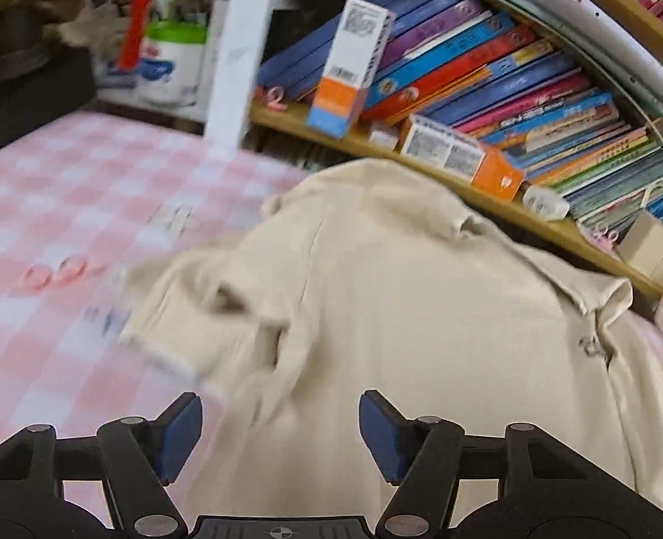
Between point column 314, row 383 and point column 11, row 53, the more distant from the lens is point column 11, row 53.
The camera sees point column 350, row 135 at a depth of forty-four centimetres.
The z-distance from the camera to point column 399, row 226 is thirty-nine centimetres.
Along the camera's viewing axis, point column 319, row 395 is twenty-two centimetres out.
The scene depth at point column 439, row 28 is forty-two centimetres.
Measured point to point, point column 350, row 135 and point column 399, row 226 are twelve centimetres apart.
